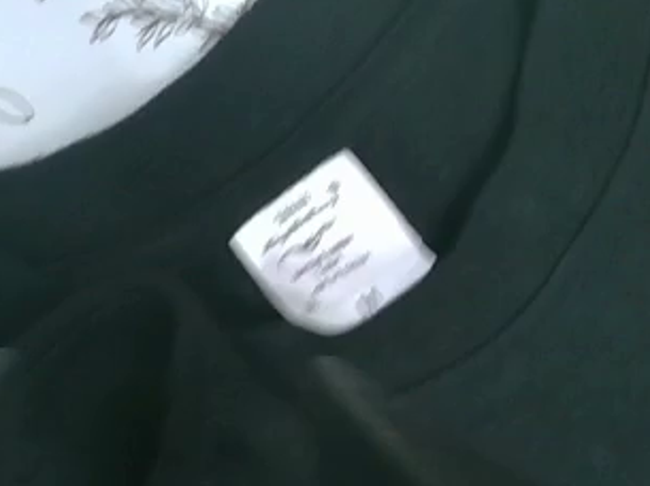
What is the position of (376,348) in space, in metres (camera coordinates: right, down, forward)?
(0.011, 0.024, 0.191)

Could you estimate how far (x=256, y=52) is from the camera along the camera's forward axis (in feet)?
0.535

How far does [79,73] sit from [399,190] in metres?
0.069

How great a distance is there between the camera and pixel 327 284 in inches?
7.20

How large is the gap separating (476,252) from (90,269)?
0.082 metres

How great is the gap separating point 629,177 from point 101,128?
11.0 centimetres

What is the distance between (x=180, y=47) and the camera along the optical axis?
160mm

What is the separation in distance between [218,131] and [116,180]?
2.3cm

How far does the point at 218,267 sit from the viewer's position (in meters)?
0.177

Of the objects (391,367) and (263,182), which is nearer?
(263,182)

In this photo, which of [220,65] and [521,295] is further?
[521,295]

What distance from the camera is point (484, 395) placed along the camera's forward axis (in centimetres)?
19.4

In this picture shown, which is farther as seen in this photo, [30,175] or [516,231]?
[516,231]

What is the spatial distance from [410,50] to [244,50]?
0.032 meters

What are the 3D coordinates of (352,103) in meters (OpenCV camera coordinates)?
(0.005, -0.028, 0.171)

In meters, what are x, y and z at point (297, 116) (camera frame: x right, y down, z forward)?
(-0.006, -0.025, 0.169)

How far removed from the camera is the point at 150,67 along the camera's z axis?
0.524 ft

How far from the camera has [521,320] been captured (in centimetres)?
19.2

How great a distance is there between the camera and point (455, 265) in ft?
0.615

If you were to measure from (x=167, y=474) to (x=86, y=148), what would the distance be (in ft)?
0.233

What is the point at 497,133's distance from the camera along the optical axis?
17.9 centimetres
